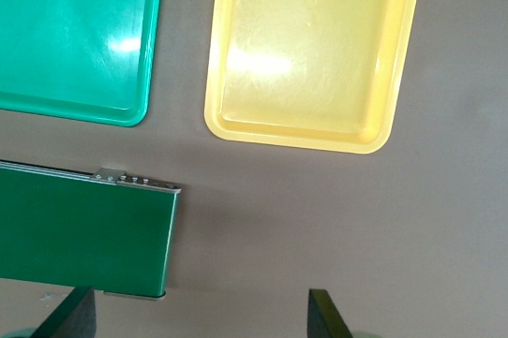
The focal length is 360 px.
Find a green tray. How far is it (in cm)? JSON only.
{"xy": [54, 17], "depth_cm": 48.0}
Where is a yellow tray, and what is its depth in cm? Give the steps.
Pixel: (313, 14)
Opposite edges: (213, 30), (406, 48)
Size in the image = √((406 − 213)² + (48 − 30)²) = 194 px
Real size ≈ 26.4 cm
Distance from the camera = focal length × real size ÷ size in the image = 360 × 26.4 ÷ 194 = 49.0 cm
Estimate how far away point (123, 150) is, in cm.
52.2
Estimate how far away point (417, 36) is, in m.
0.514
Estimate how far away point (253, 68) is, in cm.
50.9
